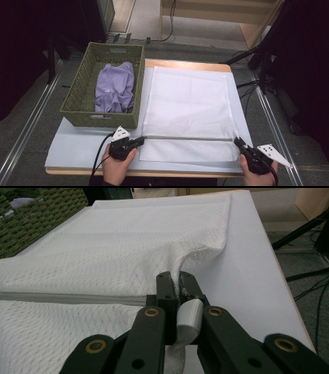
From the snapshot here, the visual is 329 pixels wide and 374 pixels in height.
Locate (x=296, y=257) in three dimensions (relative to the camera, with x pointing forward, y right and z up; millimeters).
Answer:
(1157, 918, 162)

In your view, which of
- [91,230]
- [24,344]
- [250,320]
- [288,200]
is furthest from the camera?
[288,200]

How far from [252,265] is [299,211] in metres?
1.978

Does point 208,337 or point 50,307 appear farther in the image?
point 50,307

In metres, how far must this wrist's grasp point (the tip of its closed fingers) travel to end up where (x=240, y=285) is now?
0.109

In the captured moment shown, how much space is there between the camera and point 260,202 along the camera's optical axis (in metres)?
1.940

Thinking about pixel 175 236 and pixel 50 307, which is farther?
pixel 175 236

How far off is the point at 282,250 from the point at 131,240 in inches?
51.53

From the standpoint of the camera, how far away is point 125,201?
1.550ft

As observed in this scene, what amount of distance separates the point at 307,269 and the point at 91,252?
1288 millimetres

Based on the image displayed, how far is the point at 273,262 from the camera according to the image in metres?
0.208

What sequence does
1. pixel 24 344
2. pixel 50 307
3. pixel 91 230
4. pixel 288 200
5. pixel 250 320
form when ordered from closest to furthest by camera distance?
1. pixel 250 320
2. pixel 24 344
3. pixel 50 307
4. pixel 91 230
5. pixel 288 200

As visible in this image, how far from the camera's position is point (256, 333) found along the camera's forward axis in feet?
0.479

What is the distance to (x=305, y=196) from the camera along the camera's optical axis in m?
1.599

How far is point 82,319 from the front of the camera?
18.6 centimetres

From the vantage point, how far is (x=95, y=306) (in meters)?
0.193

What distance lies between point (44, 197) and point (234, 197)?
1.467 feet

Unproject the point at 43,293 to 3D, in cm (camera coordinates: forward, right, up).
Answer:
(23.0, -16.5, -1.7)

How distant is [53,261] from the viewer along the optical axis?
27.6 cm

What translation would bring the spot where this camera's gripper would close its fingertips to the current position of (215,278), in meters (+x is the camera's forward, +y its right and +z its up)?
(0.092, 0.053, 0.010)

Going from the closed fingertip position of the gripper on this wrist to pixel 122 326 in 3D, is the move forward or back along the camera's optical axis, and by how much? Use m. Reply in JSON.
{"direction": "forward", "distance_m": 0.054}

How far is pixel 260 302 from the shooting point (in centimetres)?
16.8

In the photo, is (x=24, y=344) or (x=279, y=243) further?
(x=279, y=243)

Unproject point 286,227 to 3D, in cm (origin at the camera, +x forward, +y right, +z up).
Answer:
(146.8, 107.6, 47.1)

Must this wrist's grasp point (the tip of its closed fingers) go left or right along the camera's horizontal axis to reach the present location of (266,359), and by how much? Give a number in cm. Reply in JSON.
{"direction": "right", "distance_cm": 2.1}

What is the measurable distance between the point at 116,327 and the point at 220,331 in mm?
129

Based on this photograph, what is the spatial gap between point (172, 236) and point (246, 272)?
0.454 feet
